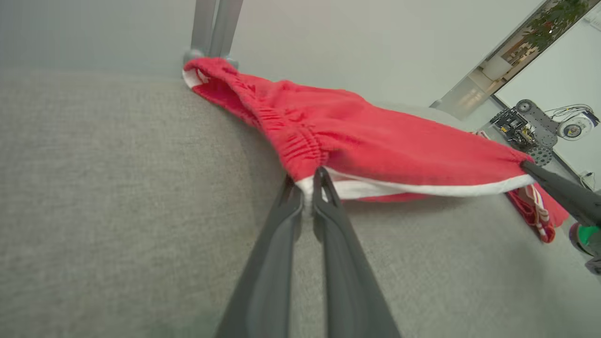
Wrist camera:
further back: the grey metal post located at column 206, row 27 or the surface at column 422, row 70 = The surface at column 422, row 70
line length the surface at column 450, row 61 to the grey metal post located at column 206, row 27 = 32.4 inches
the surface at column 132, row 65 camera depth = 16.4 inches
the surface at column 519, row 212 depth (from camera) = 12.8 inches
